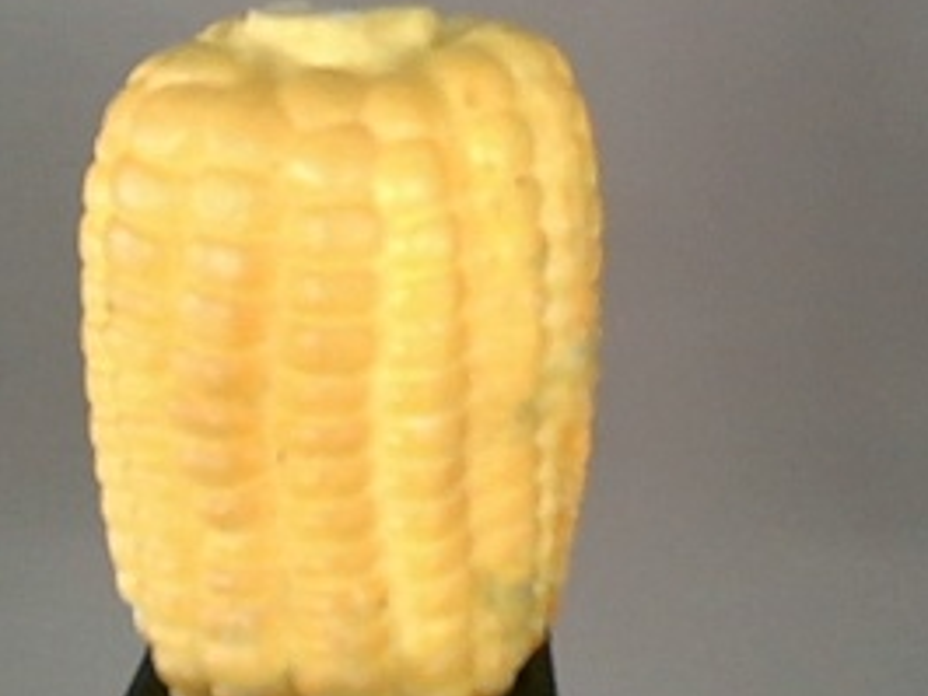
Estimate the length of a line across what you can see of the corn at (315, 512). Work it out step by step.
Real span ≈ 4.6 cm
Edge pixels: (106, 512), (576, 512)
Span in pixels = 576 − 106 = 470 px
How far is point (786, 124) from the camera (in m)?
0.36
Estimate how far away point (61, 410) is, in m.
0.42
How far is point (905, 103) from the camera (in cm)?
36.0
